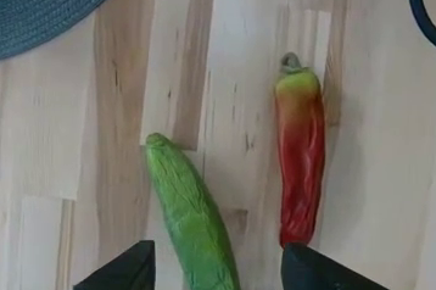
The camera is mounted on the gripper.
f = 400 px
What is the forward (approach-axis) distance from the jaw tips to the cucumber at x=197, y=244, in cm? 14.5 cm
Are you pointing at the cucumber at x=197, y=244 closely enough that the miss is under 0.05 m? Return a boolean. false
